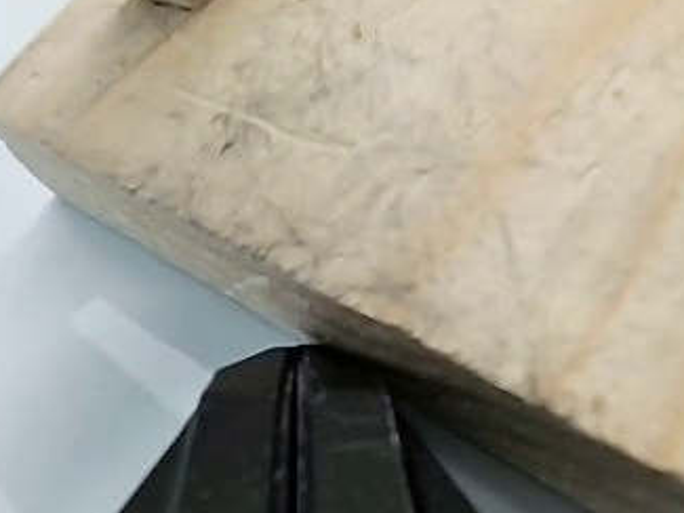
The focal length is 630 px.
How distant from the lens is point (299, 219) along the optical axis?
0.081 metres

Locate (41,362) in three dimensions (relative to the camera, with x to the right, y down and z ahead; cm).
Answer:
(-5.8, 2.1, 11.8)

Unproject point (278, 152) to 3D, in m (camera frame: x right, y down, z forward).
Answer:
(-0.009, -0.014, 0.089)

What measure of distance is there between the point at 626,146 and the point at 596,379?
0.029 metres

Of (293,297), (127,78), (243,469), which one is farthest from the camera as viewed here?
(127,78)

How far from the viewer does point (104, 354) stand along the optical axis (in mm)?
116

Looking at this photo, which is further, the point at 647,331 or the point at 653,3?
the point at 653,3

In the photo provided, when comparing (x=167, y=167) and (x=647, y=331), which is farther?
(x=167, y=167)

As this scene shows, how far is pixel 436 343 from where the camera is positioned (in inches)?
2.66

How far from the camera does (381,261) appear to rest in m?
0.075

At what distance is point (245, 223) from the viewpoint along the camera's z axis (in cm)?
8.4

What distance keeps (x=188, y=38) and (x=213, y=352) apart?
0.055 m

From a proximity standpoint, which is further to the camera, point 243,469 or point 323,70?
point 323,70

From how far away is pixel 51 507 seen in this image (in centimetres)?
9.9

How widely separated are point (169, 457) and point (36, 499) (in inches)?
2.12

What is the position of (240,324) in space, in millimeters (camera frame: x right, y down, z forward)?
(-18, 12, 111)

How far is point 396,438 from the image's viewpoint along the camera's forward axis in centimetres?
6.3

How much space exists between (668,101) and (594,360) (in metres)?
0.034

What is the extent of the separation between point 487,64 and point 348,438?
2.11 inches

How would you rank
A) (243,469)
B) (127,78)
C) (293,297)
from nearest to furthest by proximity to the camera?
(243,469) < (293,297) < (127,78)

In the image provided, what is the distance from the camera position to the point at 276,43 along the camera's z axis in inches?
4.21

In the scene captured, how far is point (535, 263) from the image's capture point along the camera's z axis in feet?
0.231
